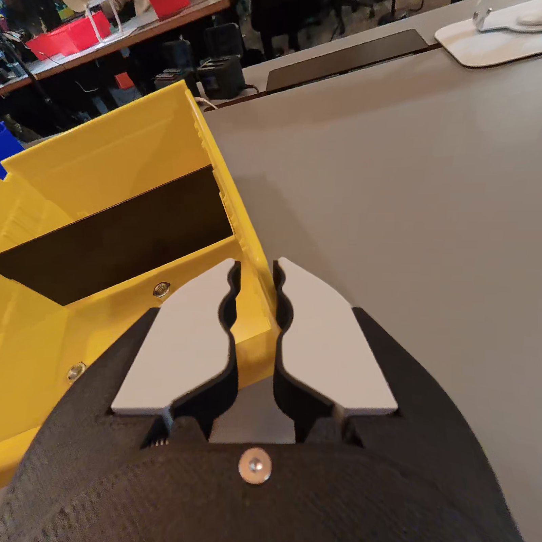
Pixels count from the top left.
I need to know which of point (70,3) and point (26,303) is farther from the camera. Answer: point (70,3)
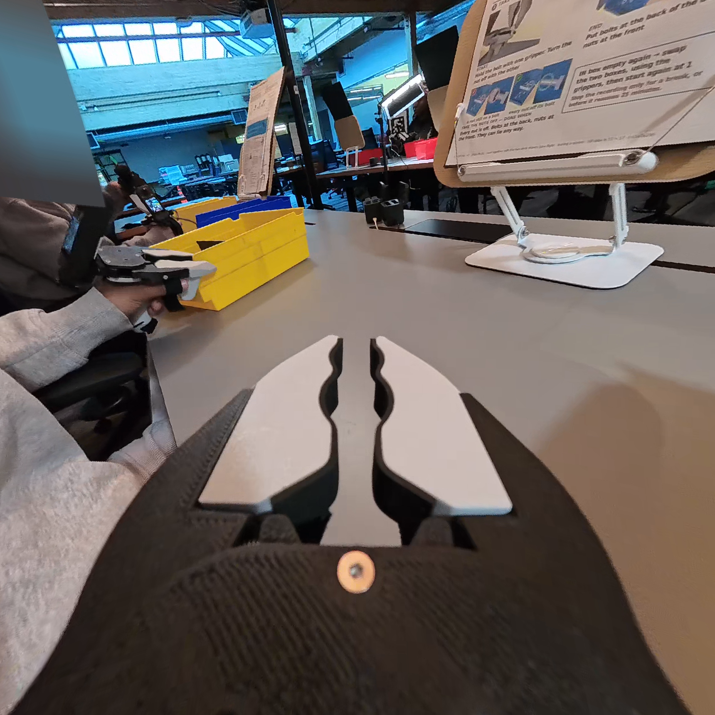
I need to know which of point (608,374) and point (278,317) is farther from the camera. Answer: point (278,317)
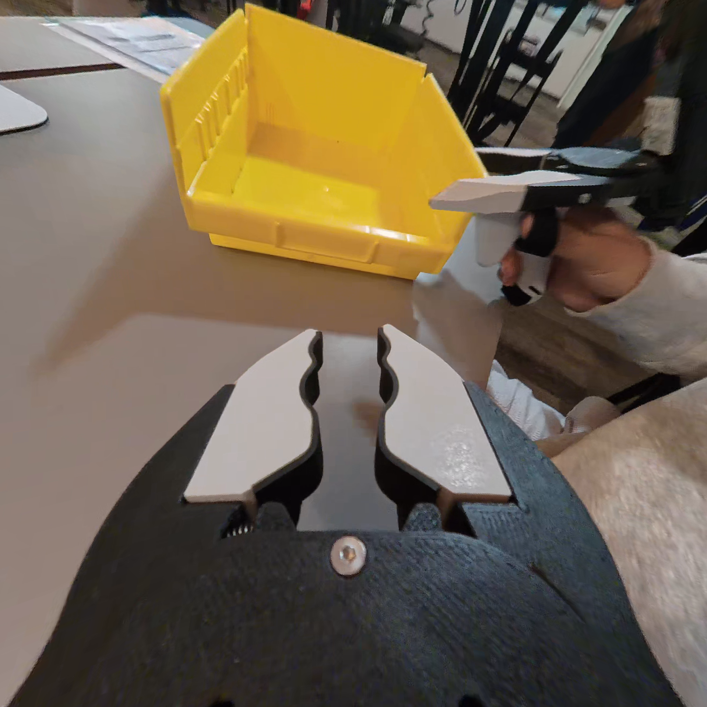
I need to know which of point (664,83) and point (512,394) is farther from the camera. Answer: point (512,394)
